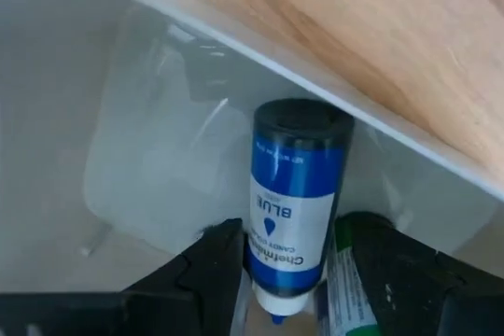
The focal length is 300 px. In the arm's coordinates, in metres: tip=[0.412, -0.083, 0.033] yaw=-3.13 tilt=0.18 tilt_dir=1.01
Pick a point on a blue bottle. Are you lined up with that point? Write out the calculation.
Blue bottle: at (293, 200)
Spot straight below the gripper: (295, 223)
Gap right in the image: about -0.001 m
Gap up in the image: about 0.020 m
Image right, in the arm's axes = (cos(yaw), sin(yaw)) = (cos(-3.13), sin(-3.13)) = (-1.000, -0.012)
Image up, in the arm's axes = (-sin(yaw), cos(yaw)) = (0.012, -1.000)
Move = gap right * image right + gap up * image up = -0.001 * (-1.000, -0.012) + 0.020 * (0.012, -1.000) = (0.001, -0.020) m
New position = tip + move = (0.412, -0.083) + (0.001, -0.020) = (0.413, -0.103) m
Length of the move = sqrt(0.001^2 + (-0.020)^2) = 0.02002 m
Lined up (within 0.02 m)? 0.02002 >= 0.02, so no
